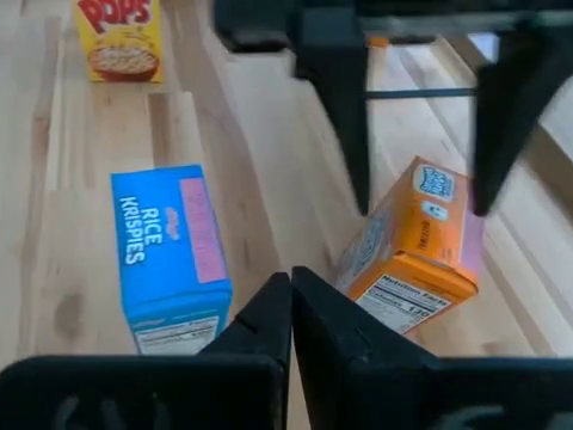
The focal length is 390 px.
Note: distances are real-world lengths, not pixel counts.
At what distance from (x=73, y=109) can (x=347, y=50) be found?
11.90 inches

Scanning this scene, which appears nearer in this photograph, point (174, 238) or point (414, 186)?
point (174, 238)

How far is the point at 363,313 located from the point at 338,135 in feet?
0.347

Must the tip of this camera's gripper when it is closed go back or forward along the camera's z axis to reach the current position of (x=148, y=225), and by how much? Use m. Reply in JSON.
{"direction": "forward", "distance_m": 0.052}

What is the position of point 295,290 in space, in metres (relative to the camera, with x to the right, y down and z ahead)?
(0.002, 0.017, 0.087)

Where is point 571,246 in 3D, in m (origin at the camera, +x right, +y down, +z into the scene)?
(0.263, 0.029, 0.378)

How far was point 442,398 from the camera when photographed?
0.120 feet

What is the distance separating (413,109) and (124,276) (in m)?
0.394

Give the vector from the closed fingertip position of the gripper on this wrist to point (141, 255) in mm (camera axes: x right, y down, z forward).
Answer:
(-61, -2, 43)

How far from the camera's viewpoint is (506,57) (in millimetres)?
173

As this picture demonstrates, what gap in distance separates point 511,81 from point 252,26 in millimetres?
109

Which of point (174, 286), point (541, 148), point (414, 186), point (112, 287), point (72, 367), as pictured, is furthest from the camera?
point (541, 148)

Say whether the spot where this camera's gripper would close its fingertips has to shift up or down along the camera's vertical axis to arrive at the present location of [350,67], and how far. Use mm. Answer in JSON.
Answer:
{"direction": "up", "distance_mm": 76}

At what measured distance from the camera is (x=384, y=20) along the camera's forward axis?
16.2 centimetres

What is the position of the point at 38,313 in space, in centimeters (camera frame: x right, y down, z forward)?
(-16.5, 6.6, 24.3)

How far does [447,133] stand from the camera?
43.8 centimetres

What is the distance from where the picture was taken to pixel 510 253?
0.358 m

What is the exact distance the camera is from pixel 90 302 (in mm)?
254

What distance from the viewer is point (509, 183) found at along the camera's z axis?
0.411 m

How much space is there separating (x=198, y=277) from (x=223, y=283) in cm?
1.0

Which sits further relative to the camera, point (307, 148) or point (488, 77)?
point (307, 148)

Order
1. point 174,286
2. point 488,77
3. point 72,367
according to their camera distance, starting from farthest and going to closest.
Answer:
point 488,77
point 174,286
point 72,367

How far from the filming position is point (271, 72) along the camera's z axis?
0.437 metres

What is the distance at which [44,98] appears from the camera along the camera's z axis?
13.66 inches

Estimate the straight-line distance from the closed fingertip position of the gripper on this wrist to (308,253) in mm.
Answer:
205

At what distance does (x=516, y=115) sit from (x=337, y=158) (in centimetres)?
22.2
